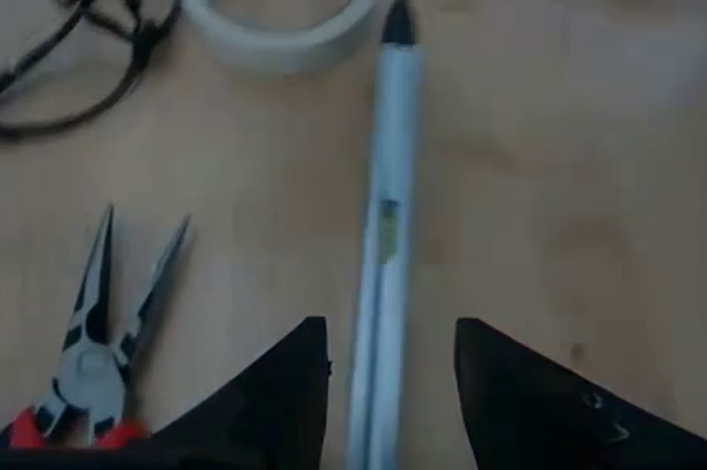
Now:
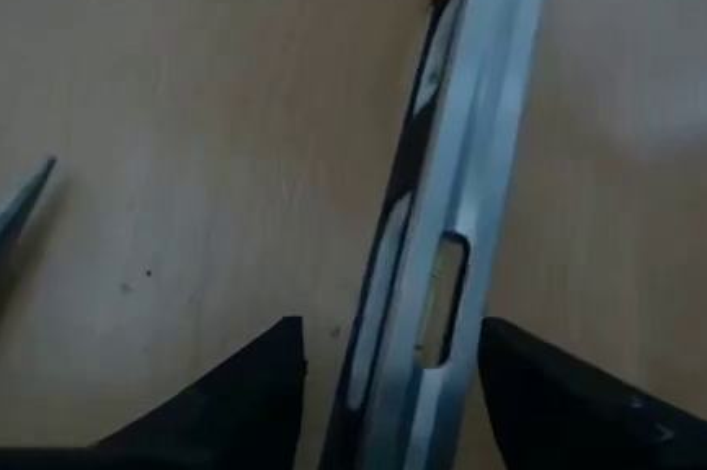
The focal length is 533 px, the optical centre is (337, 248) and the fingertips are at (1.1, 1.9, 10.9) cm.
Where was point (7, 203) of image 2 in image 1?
[171, 236]
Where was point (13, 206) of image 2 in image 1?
[174, 238]
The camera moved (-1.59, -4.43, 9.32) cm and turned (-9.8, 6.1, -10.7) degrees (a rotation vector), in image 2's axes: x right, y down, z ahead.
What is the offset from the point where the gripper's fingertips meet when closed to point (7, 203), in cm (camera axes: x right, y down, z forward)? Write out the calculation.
Match in image 1: (171, 236)
Lens distortion: small
With the camera's turn undone = (171, 236) rotated by (9.8, -6.1, 10.7) degrees = (116, 103)
Parallax in x = 116 − 7 = 109 px
Pixels from centre = 116 − 337 = -221 px
Depth = (focal length × move right − pixels from centre × move ahead) / parallax = (533 × (-1.59) − (-221) × 9.32) / 109 = (-847.47 − (-2059.72)) / 109 = 1212.25 / 109 = 11.1 cm
Right of the camera = (x − centre x) × depth / focal length = (7 − 337) × 11.1 / 533 = -6.9 cm
Down from the camera = (y − centre y) × depth / focal length = (203 − 248) × 11.1 / 533 = -0.9 cm
From the fingertips = (right, down, depth) − fingertips = (-6.9, -0.9, 11.1) − (1.1, 1.9, 10.9) = (-8.0, -2.8, 0.2) cm
Between the fingers? no
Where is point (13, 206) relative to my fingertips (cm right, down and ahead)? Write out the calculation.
Match in image 1: (174, 238)
Lens distortion: small
With the camera's turn undone = (174, 238) rotated by (9.8, -6.1, 10.7) degrees = (119, 106)
Parallax in x = 119 − 13 = 106 px
Pixels from centre = 119 − 337 = -218 px
Depth = (focal length × move right − pixels from centre × move ahead) / parallax = (533 × (-1.59) − (-218) × 9.32) / 106 = (-847.47 − (-2031.76)) / 106 = 1184.29 / 106 = 11.2 cm
Right of the camera = (x − centre x) × depth / focal length = (13 − 337) × 11.2 / 533 = -6.8 cm
Down from the camera = (y − centre y) × depth / focal length = (206 − 248) × 11.2 / 533 = -0.9 cm
From the fingertips = (right, down, depth) − fingertips = (-6.8, -0.9, 11.2) − (1.1, 1.9, 10.9) = (-7.9, -2.8, 0.3) cm
Between the fingers? no
